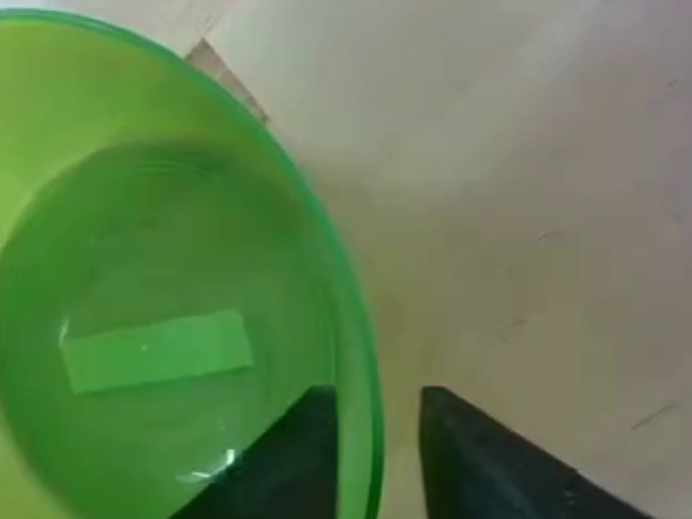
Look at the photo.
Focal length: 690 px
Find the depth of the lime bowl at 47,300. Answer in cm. 14.7 cm
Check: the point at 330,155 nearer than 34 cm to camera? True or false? True
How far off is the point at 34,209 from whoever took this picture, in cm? 14.2 cm
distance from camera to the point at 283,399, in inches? 5.4 in
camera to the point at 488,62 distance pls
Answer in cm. 12.9 cm
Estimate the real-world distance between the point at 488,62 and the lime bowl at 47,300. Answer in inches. 4.1 in
